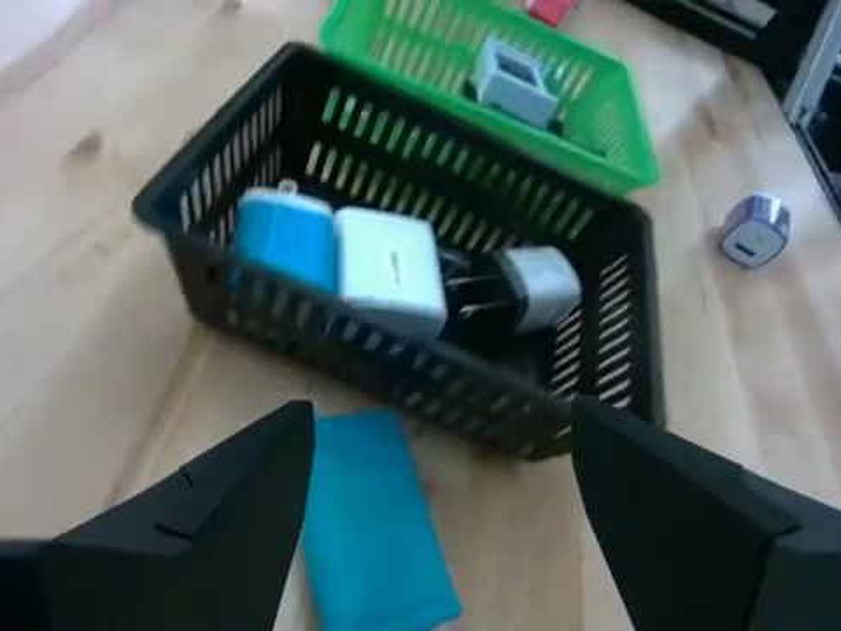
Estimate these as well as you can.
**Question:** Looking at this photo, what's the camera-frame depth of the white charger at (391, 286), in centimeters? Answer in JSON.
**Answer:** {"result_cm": 18.5}

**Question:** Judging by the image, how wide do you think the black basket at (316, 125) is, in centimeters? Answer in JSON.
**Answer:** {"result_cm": 15.2}

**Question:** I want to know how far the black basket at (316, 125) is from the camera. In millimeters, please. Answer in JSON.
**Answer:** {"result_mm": 225}

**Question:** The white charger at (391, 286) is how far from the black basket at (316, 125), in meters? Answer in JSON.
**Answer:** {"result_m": 0.083}

